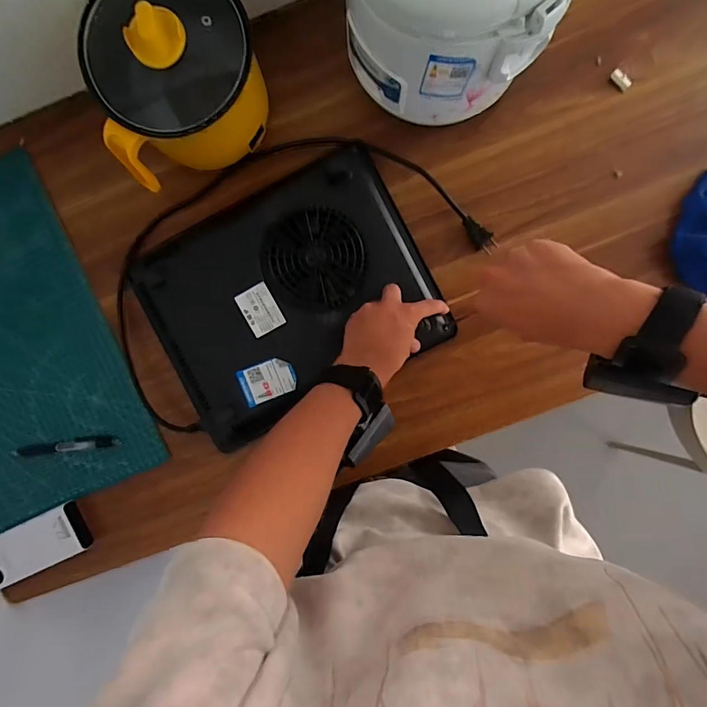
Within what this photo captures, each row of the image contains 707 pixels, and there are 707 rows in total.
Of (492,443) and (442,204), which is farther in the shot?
(492,443)

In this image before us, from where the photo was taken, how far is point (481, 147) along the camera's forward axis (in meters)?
0.55

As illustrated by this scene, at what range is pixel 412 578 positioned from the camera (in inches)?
11.89

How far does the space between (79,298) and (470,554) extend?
1.881 feet

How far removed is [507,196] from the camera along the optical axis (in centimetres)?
55.4

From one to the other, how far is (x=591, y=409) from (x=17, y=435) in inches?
54.28

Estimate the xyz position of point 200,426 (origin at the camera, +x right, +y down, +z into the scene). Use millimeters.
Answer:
(-196, 94, 557)

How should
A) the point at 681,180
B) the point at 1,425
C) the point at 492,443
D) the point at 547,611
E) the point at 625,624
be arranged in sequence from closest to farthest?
the point at 625,624
the point at 547,611
the point at 681,180
the point at 1,425
the point at 492,443

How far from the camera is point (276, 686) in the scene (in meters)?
0.21

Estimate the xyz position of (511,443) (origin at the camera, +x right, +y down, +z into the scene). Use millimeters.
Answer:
(543, 311, 1495)

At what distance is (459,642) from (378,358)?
0.25m

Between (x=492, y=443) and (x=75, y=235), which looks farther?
(x=492, y=443)

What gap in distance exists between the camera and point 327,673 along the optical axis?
257 mm

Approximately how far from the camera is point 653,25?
55.0cm

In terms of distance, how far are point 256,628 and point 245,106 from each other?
51.1cm

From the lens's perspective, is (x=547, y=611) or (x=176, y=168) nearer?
(x=547, y=611)

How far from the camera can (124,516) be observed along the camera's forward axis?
599 mm

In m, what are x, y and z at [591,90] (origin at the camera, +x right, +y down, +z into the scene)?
(0.301, -0.333, 0.551)

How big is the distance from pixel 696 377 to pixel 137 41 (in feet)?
1.76

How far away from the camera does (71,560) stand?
59.4 cm

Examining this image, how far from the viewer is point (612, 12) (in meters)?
0.56

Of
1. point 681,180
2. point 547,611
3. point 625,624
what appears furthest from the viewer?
point 681,180

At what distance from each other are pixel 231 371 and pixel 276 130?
0.32 meters
